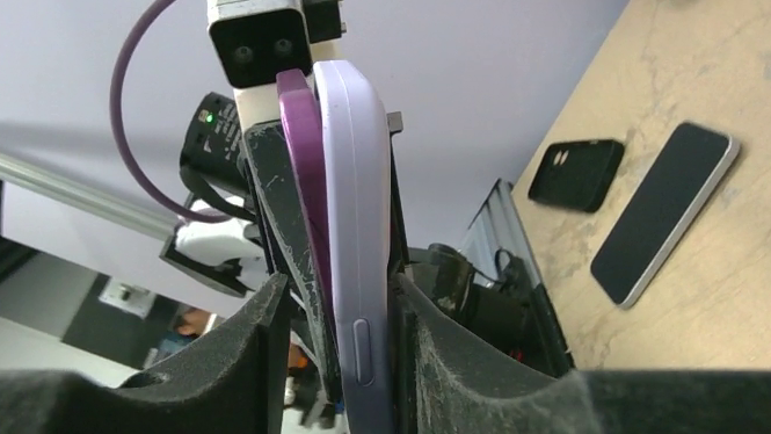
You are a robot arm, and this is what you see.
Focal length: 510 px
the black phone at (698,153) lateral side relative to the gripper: Right
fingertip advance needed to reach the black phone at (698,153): 19 centimetres
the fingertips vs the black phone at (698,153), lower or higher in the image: Lower
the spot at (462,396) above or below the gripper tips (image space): Below
